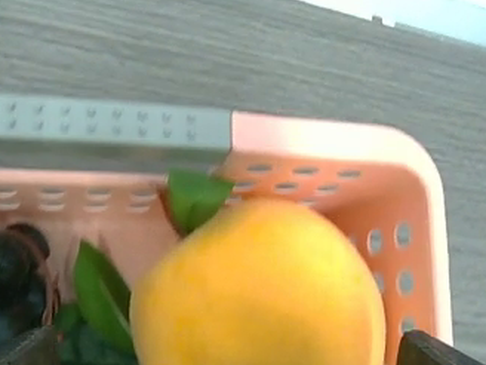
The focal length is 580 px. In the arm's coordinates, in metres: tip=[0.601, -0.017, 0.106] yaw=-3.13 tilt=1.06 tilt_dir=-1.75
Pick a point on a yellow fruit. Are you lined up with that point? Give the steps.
Yellow fruit: pixel (260, 321)
Where the gripper would land if it went straight down: (219, 342)
Error right in the image ≈ 0.010 m
Error up in the image ≈ 0.006 m
Image right, in the arm's axes = (cos(yaw), sin(yaw)) = (cos(-3.13), sin(-3.13)) = (-1.000, -0.012)
Image up, in the arm's axes = (-sin(yaw), cos(yaw)) = (0.012, -1.000)
Move = error right × image right + error up × image up = 0.010 × (-1.000, -0.012) + 0.006 × (0.012, -1.000) = (-0.010, -0.006) m
New position = tip + move = (0.601, -0.017) + (-0.010, -0.006) = (0.591, -0.023) m
Distance to move = √((-0.010)² + (-0.006)²) = 0.012 m
Lined up (within 0.02 m)? 0.012 < 0.02, so yes
